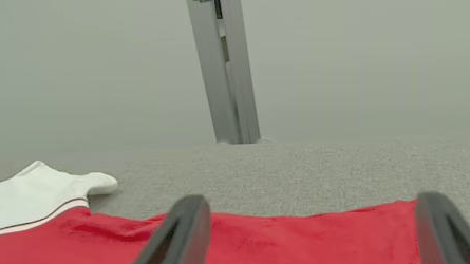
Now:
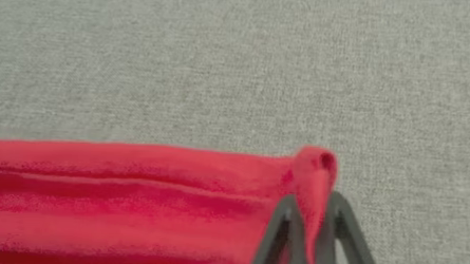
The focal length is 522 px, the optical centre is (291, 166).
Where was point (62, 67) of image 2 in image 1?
[273, 204]
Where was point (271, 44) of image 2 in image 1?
[382, 184]
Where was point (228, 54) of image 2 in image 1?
[360, 191]
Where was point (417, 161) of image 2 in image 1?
out of view
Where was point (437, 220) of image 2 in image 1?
out of view
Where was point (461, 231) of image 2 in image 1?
out of view
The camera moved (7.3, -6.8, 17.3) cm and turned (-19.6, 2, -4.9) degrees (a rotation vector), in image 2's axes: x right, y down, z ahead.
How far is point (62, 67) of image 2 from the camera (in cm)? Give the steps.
Match in image 1: (273, 204)
Lens distortion: small
Corrected for the turn = (273, 204) rotated by (19.6, -2, 4.9) degrees = (258, 19)
Disparity in x = 258 - 62 = 196 px
Pixels from centre = 258 - 291 = -33 px
Depth = (focal length · move right - pixels from centre · move ahead) / disparity = (522 · 7.3 - (-33) · 17.3) / 196 = (3810.6 - (-570.9)) / 196 = 4381.5 / 196 = 22.4 cm
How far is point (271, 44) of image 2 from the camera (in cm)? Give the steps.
Match in image 1: (382, 184)
Lens distortion: small
Corrected for the turn = (382, 184) rotated by (19.6, -2, 4.9) degrees = (373, 8)
Disparity in x = 373 - 271 = 102 px
Pixels from centre = 373 - 291 = 82 px
Depth = (focal length · move right - pixels from centre · move ahead) / disparity = (522 · 7.3 - 82 · 17.3) / 102 = (3810.6 - 1418.6) / 102 = 2392 / 102 = 23.5 cm
